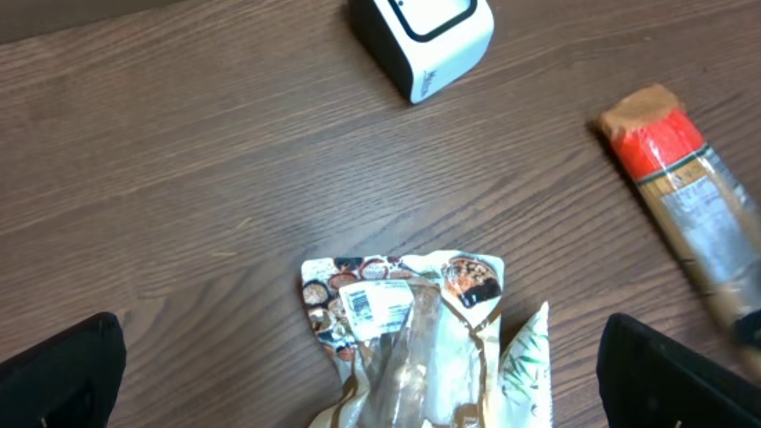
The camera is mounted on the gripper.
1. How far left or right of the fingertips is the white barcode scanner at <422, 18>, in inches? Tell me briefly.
For the white barcode scanner at <422, 18>: 2 inches right.
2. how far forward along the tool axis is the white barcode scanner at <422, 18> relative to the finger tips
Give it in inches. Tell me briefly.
12 inches ahead.
